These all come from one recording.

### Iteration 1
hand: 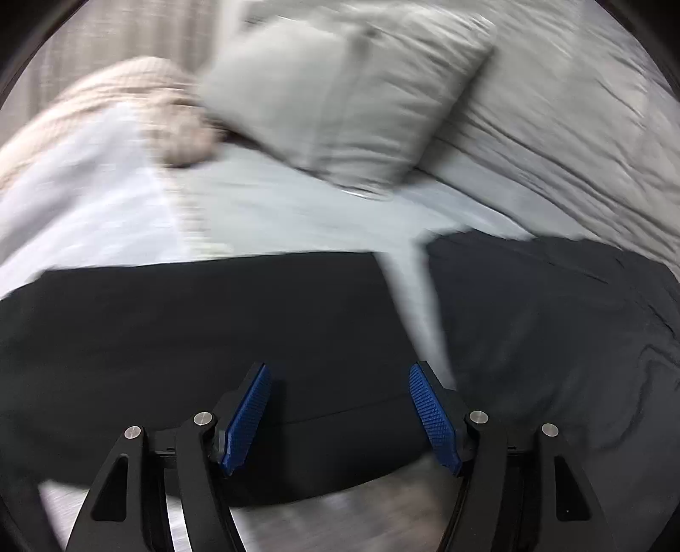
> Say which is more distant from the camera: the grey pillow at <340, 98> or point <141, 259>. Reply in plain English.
The grey pillow at <340, 98> is the more distant one.

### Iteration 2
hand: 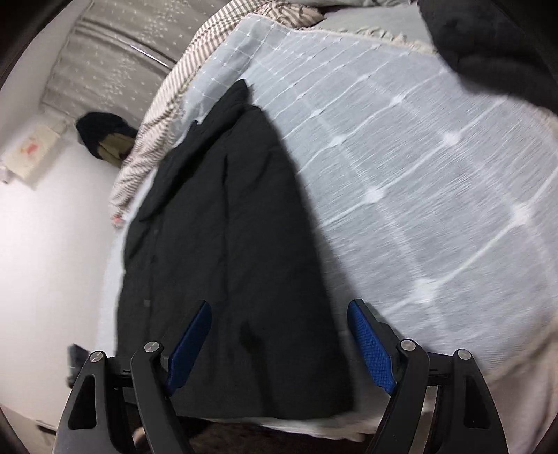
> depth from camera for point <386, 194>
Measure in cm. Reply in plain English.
Roughly 12.8 centimeters.
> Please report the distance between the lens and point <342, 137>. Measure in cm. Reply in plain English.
Around 17.1 centimeters.
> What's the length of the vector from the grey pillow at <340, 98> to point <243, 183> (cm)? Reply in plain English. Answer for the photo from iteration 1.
Somewhere around 18.4 centimeters.
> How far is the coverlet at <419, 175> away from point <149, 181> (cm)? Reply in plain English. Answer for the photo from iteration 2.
roughly 112.7 centimeters
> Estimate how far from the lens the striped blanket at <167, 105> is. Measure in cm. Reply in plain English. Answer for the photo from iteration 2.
It's about 70.1 centimeters away.
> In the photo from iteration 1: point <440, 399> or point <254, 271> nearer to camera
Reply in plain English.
Should be point <440, 399>.
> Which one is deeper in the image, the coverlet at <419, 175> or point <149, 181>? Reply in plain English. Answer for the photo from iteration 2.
Point <149, 181> is the more distant one.
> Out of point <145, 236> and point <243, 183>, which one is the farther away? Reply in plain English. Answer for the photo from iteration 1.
I think point <243, 183>.
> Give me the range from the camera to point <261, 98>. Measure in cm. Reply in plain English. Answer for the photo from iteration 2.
Maybe 34.7 centimeters.
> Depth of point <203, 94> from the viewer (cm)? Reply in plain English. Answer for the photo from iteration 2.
It's 63.5 centimeters away.
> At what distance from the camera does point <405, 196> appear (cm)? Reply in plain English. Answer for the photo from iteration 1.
Roughly 35.1 centimeters.
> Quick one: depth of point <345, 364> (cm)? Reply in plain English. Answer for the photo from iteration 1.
Estimated at 15.4 centimeters.
